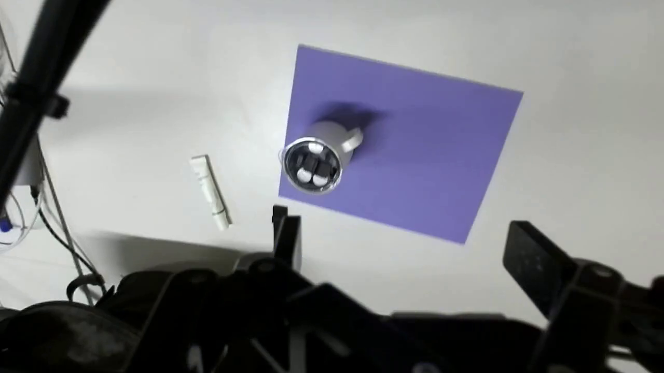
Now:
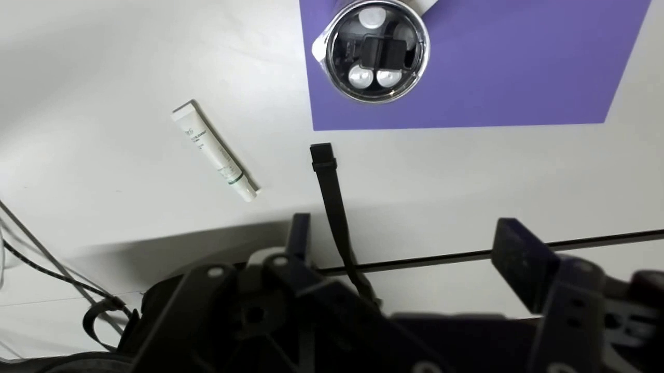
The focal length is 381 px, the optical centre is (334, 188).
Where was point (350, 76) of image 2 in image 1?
[298, 173]
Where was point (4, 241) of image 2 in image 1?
[39, 208]
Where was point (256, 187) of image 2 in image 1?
[230, 222]
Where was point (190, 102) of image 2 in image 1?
[204, 155]
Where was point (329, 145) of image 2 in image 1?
[286, 208]
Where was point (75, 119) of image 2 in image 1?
[127, 143]
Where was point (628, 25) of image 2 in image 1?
[477, 190]
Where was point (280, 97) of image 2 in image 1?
[262, 169]
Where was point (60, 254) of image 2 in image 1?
[74, 229]
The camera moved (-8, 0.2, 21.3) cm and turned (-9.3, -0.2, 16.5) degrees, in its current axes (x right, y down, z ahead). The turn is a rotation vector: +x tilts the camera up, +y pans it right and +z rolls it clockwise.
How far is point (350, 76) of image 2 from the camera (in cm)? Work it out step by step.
Same point in image 1: (298, 173)
Lens distortion: small
Corrected for the turn = (298, 173) rotated by (9.3, 0.2, -16.5) degrees = (287, 122)
Parallax in x = 287 - 350 = -63 px
Pixels from centre = 287 - 334 = -47 px
Depth = (focal length * move right - pixels from centre * move ahead) / parallax = (381 * (-8) - (-47) * 21.3) / (-63) = (-3048 - (-1001.1)) / (-63) = -2046.9 / (-63) = 32.5 cm
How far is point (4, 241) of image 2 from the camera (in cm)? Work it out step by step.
Same point in image 1: (39, 208)
Lens distortion: small
Corrected for the turn = (39, 208) rotated by (9.3, 0.2, -16.5) degrees = (54, 229)
Parallax in x = 54 - 4 = 50 px
Pixels from centre = 54 - 334 = -280 px
Depth = (focal length * move right - pixels from centre * move ahead) / parallax = (381 * (-8) - (-280) * 21.3) / 50 = (-3048 - (-5964)) / 50 = 2916 / 50 = 58.3 cm
